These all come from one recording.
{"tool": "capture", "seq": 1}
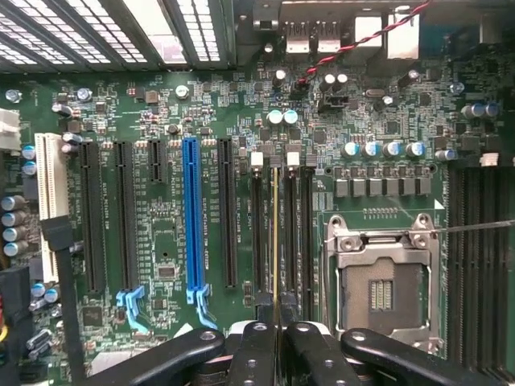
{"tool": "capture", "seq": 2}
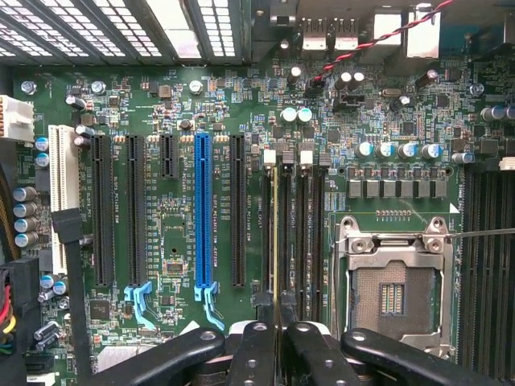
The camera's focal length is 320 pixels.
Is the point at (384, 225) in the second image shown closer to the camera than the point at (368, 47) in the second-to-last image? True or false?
False
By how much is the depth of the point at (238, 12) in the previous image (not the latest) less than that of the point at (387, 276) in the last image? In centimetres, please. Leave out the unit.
3.5
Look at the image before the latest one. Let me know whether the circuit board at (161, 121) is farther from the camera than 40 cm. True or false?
False
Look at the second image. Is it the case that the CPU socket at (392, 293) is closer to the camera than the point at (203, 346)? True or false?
False
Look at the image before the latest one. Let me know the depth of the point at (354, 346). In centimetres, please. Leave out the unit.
9.4
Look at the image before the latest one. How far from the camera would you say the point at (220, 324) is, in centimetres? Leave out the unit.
20.0
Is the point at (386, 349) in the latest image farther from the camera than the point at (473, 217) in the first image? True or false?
False
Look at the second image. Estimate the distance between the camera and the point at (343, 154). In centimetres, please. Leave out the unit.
19.4
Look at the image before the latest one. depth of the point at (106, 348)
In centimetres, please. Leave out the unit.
19.9
